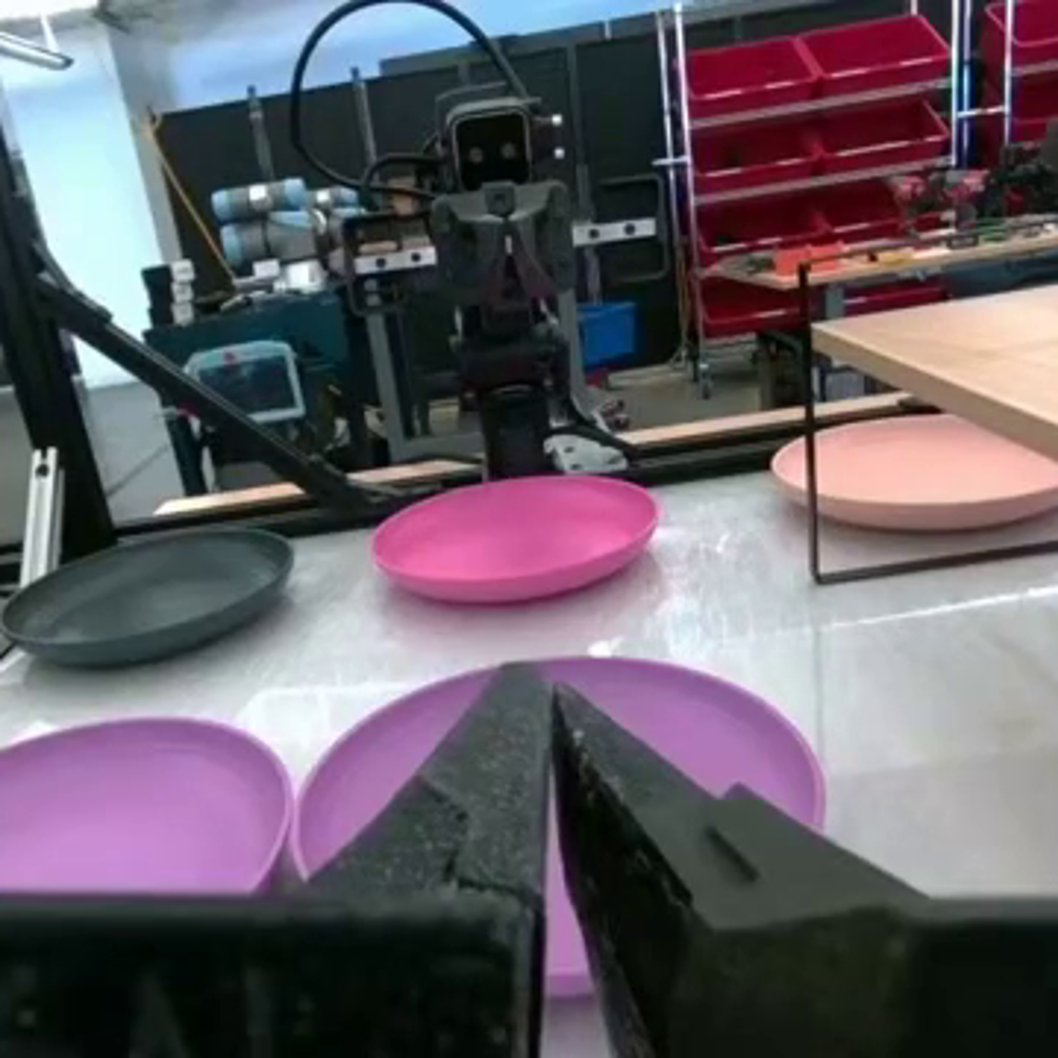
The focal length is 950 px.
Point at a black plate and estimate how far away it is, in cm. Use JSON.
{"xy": [163, 592], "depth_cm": 68.3}
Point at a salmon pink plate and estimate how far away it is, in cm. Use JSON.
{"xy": [921, 474], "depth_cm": 64.3}
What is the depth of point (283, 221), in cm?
276.9
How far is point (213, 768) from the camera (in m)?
0.421
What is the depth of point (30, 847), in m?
0.400
